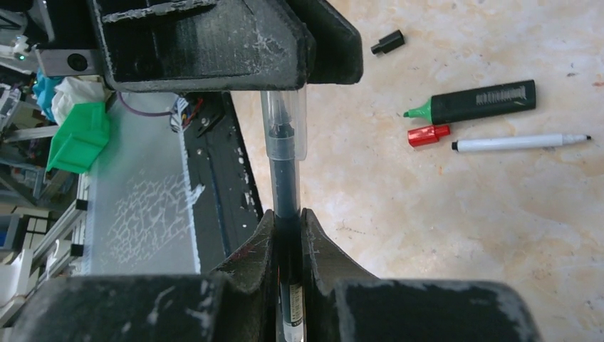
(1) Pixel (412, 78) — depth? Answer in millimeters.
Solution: 302 mm
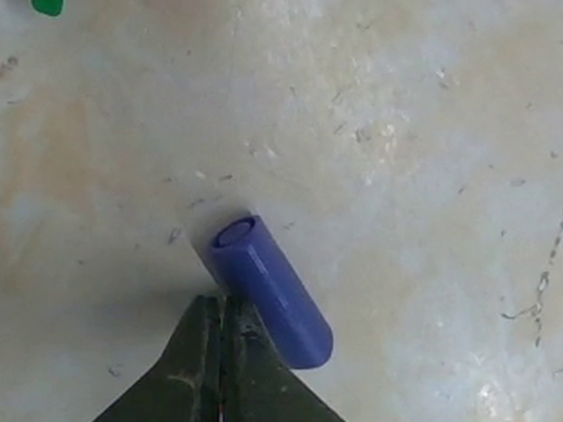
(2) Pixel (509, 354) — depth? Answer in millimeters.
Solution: 179 mm
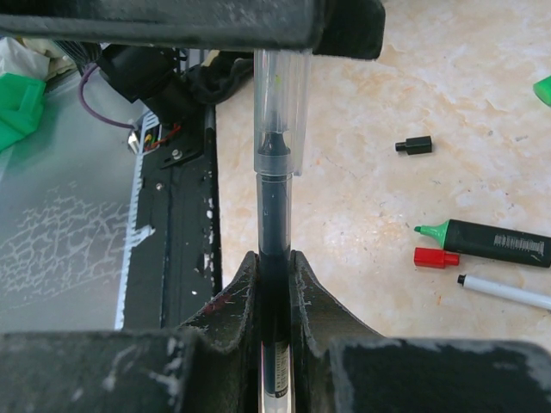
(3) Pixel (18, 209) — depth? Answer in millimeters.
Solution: 639 mm
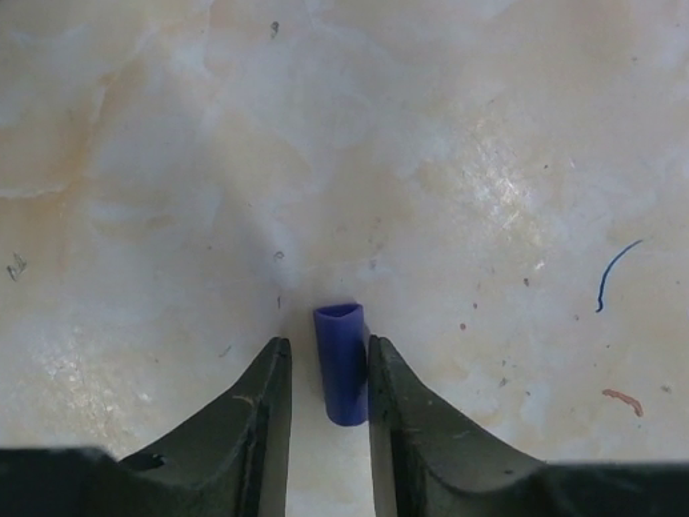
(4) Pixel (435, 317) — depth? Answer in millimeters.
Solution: 155 mm
